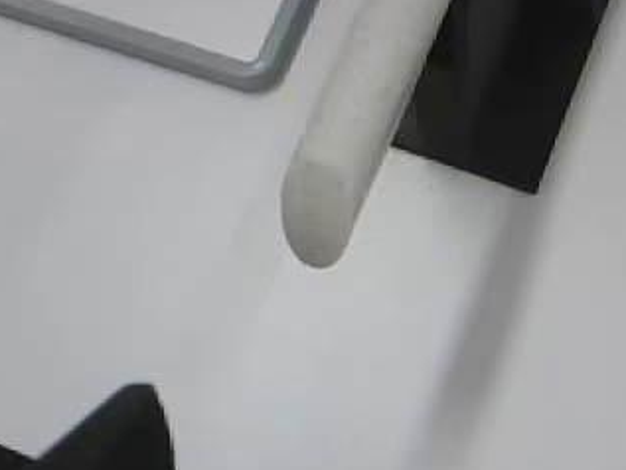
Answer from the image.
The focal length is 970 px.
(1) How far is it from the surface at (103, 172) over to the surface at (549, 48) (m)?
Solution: About 0.187 meters apart.
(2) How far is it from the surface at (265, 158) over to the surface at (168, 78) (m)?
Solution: About 0.056 meters apart.
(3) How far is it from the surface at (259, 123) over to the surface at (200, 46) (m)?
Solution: About 0.041 meters apart.
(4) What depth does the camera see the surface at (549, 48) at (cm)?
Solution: I'd estimate 39.0 centimeters.
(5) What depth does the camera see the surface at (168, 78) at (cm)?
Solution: Around 41.4 centimeters.
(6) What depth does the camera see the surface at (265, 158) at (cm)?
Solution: Roughly 39.6 centimeters.
